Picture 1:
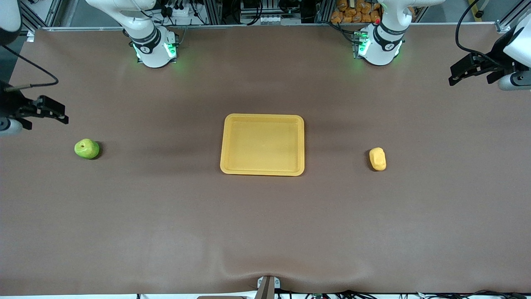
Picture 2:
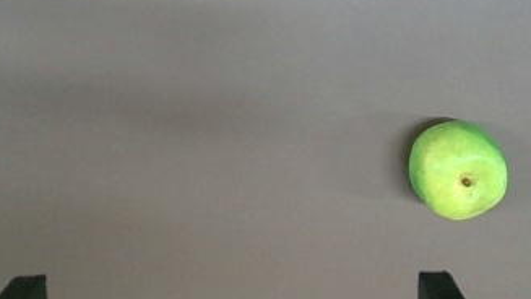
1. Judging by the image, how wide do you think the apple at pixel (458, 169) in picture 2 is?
Around 8.4 cm, I'd say.
